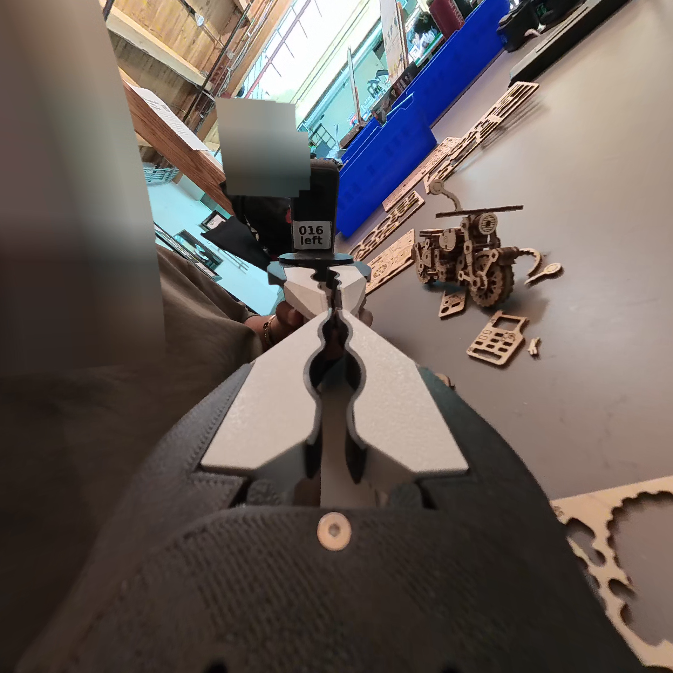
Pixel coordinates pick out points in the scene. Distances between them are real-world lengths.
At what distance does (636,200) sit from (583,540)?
188 mm

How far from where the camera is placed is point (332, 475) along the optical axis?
21.5 centimetres

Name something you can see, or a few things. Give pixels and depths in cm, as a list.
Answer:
- blue bin (393,153): 58.5 cm

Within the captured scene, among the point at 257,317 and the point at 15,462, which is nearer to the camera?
the point at 15,462

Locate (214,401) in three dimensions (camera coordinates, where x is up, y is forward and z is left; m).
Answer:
(-0.019, 0.081, 0.035)

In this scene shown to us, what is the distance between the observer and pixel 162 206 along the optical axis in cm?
491.5

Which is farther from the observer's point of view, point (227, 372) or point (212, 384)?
point (227, 372)

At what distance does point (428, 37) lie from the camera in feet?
13.13

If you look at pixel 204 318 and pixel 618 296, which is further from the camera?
pixel 204 318

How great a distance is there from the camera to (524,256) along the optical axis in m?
0.21

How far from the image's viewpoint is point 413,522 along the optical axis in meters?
0.05

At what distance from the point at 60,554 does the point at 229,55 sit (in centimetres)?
696.3

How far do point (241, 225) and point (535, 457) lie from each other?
1625mm

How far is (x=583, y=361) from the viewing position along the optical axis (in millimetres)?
134

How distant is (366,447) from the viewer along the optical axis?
6.9 cm

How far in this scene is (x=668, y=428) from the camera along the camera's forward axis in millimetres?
101

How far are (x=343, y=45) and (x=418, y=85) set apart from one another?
6.19 metres

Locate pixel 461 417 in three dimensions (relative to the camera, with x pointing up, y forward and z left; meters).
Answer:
(-0.022, 0.076, -0.034)
